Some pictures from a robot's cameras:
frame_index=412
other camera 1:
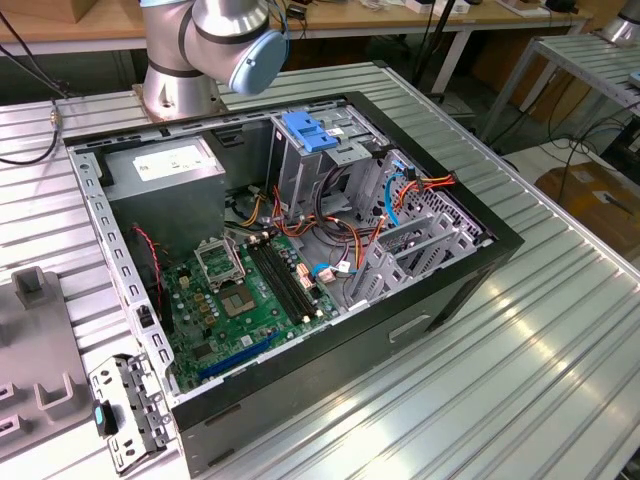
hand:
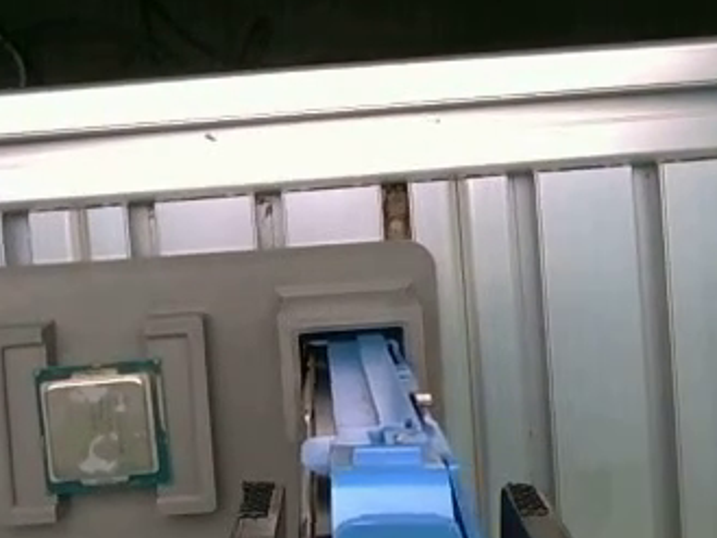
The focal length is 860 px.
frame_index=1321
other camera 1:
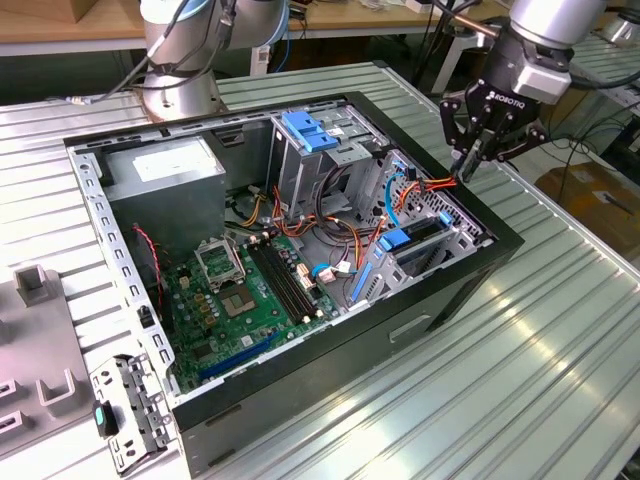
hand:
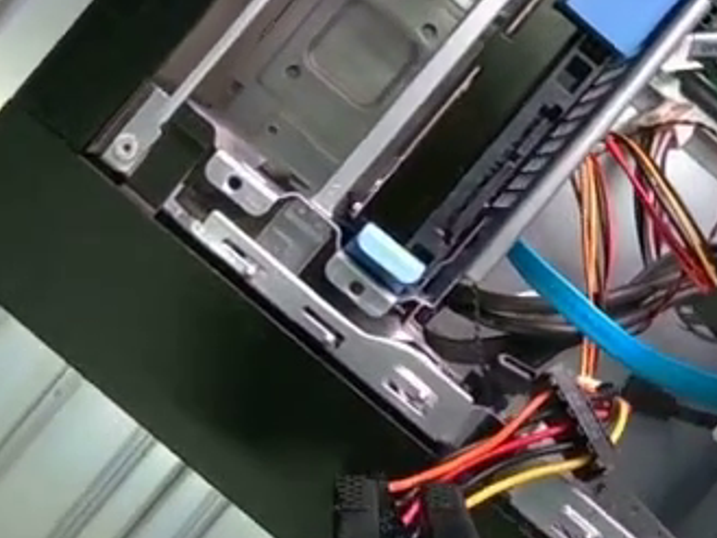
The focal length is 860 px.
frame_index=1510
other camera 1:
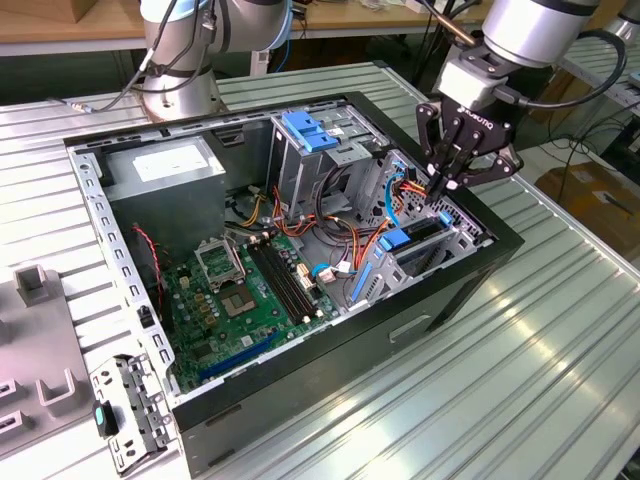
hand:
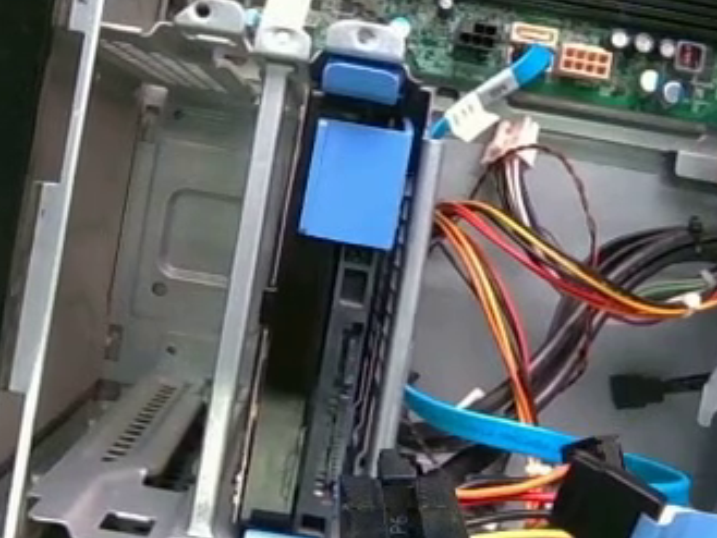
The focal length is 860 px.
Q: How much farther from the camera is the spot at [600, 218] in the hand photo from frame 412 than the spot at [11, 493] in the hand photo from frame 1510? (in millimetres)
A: 89 mm
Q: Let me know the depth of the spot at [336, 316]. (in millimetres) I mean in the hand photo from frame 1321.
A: 188 mm
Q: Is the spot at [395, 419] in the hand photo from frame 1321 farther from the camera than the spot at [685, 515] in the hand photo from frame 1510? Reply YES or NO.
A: YES
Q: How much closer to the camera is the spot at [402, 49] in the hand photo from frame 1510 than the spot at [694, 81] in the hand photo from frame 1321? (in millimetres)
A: 156 mm
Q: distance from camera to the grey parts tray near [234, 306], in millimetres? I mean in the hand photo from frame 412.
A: 264 mm
